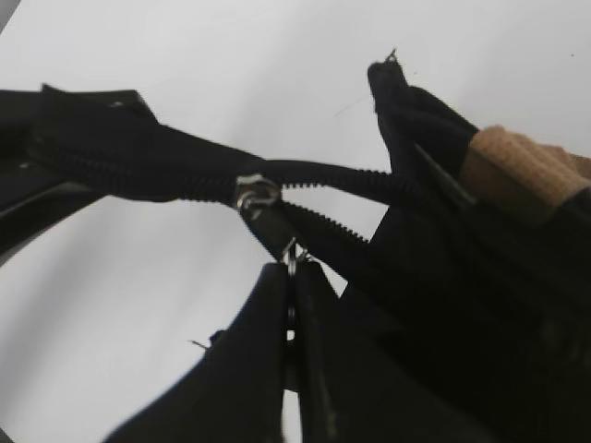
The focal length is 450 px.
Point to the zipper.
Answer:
(163,174)

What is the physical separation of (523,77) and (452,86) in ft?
0.133

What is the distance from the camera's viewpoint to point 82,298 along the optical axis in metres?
0.360

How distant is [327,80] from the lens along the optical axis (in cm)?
32.7

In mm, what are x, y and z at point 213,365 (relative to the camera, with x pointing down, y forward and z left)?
(26, 74, 14)

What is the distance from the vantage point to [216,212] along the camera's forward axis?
335 mm

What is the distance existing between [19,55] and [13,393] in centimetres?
31.5

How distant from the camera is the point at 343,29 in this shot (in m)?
0.331

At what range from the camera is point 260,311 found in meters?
0.091

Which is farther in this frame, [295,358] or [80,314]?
[80,314]

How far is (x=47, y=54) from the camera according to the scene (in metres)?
0.438

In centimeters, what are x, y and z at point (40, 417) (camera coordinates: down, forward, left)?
(16.3, 35.0, 19.7)

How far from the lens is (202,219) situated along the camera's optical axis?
1.107 feet

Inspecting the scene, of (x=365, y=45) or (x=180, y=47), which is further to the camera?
(x=180, y=47)

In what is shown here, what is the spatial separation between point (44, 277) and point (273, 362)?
1.208 ft

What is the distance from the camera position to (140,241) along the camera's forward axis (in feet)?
1.157

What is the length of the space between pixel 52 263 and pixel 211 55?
0.216 m

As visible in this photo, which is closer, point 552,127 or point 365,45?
point 552,127
